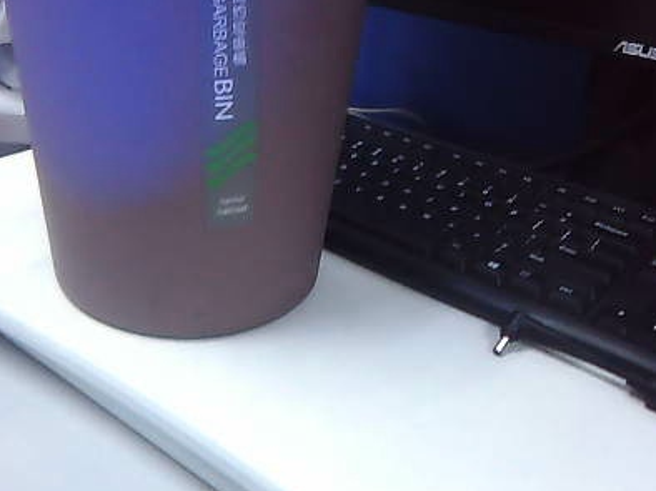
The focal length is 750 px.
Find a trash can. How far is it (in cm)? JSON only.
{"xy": [188, 19], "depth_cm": 31.6}
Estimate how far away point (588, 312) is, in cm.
42.6
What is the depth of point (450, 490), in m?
0.337
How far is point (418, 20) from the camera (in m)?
0.706
